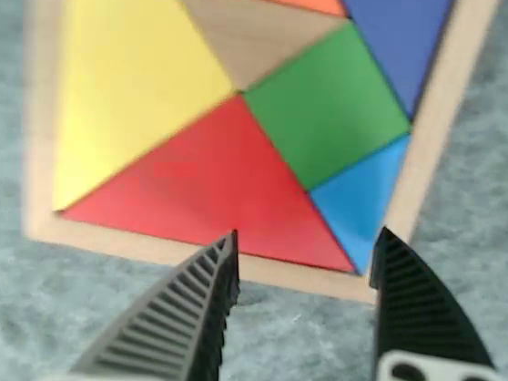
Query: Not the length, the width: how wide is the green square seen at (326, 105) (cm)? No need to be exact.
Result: About 4 centimeters.
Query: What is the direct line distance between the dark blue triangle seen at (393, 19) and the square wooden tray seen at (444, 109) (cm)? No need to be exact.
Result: About 3 centimeters.
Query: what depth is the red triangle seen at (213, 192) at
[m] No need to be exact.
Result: About 0.13 meters.
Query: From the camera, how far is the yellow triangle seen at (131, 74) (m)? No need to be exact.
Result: About 0.12 meters.
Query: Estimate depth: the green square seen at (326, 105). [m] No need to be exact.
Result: About 0.12 meters.
